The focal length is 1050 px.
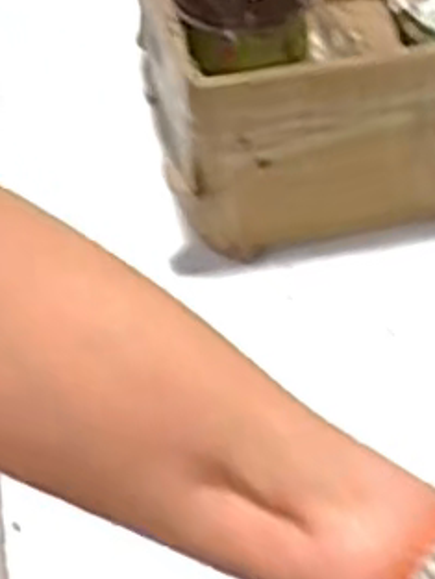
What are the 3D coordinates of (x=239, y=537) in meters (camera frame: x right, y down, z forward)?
(0.006, 0.066, 0.277)

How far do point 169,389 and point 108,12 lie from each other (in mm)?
1025

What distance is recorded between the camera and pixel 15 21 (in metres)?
1.205

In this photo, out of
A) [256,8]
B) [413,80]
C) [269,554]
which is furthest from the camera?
[256,8]

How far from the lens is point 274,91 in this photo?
561 millimetres

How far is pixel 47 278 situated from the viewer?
0.283m

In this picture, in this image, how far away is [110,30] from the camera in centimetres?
125.6

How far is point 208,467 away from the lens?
279 millimetres

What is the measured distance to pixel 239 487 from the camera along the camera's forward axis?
11.05 inches

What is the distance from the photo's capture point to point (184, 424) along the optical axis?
10.95 inches

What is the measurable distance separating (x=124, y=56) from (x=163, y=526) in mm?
1058

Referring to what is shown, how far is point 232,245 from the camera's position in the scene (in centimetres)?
64.6

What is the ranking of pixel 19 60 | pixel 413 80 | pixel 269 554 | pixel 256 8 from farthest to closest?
pixel 19 60 > pixel 256 8 > pixel 413 80 > pixel 269 554

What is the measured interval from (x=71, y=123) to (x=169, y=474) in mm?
1079

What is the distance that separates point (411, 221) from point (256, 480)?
1.324 feet

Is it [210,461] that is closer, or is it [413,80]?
[210,461]

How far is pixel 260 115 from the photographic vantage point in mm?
575

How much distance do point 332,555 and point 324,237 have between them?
39.8 centimetres

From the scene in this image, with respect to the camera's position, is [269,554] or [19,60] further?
[19,60]

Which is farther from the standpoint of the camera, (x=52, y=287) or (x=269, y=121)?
(x=269, y=121)

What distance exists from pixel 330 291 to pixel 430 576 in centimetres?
38.8

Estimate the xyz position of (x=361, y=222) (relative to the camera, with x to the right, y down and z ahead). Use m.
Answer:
(0.090, -0.041, 0.653)

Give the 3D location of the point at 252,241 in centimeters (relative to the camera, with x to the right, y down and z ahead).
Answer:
(2.2, -2.9, 64.6)
